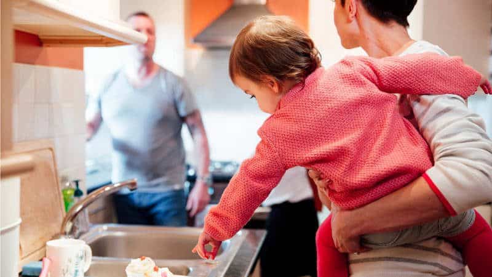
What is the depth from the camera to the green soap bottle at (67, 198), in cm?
183.3
